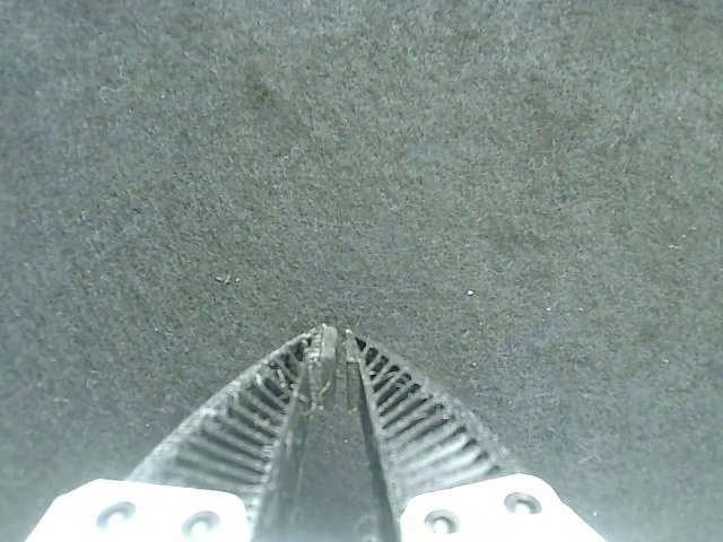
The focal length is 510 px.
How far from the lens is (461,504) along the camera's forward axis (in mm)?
77

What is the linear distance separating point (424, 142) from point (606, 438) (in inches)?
3.80

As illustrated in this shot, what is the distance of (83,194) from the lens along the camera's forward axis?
15.4 cm

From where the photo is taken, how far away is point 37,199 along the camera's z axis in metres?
0.154

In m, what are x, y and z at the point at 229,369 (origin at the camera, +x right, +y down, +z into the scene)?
(-0.036, 0.030, 0.145)

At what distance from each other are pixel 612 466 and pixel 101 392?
0.142 metres

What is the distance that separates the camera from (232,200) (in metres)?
0.152

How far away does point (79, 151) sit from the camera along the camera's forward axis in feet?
0.512

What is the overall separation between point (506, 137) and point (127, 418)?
0.436ft

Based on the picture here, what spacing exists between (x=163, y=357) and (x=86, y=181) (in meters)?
0.058

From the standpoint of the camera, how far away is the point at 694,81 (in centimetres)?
15.1

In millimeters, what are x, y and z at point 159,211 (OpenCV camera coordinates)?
(-58, -15, 152)

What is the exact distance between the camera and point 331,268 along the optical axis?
0.485 ft

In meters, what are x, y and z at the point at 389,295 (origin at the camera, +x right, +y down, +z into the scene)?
(0.009, 0.009, 0.146)

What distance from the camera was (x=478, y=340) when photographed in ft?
0.472

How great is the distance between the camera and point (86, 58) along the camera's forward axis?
0.526 ft

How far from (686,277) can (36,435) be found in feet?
0.614

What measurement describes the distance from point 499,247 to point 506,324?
0.022 meters
